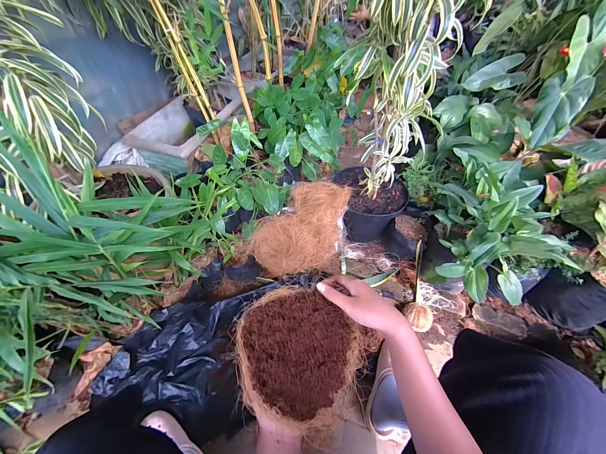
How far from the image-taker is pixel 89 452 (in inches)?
10.07

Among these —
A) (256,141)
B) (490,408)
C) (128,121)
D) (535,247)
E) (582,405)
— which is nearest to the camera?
(582,405)

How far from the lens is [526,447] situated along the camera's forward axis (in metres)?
0.309

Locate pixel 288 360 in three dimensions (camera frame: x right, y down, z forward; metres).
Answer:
(-0.020, 0.189, 0.363)

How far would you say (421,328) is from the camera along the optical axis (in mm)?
797

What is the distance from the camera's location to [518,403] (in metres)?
0.330

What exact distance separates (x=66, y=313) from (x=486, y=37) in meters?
1.891

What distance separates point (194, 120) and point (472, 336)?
1.378 m

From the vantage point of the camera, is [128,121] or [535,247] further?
[128,121]

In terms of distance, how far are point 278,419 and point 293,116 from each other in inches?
39.21

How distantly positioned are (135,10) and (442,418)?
52.16 inches

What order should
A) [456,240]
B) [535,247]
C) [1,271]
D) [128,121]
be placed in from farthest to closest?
[128,121]
[456,240]
[535,247]
[1,271]

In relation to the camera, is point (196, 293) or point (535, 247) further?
point (196, 293)

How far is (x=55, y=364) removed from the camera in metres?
0.633

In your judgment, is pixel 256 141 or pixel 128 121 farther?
pixel 128 121

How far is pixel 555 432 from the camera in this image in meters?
0.300

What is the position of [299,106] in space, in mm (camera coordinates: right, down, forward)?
(-15, -465, 988)

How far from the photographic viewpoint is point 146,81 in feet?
3.819

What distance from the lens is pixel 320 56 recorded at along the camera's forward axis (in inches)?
45.48

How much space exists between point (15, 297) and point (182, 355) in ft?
1.497

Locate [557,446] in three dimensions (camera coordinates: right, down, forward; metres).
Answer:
(0.294, 0.254, 0.296)

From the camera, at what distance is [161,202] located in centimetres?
50.4

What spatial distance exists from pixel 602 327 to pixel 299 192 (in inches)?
33.66
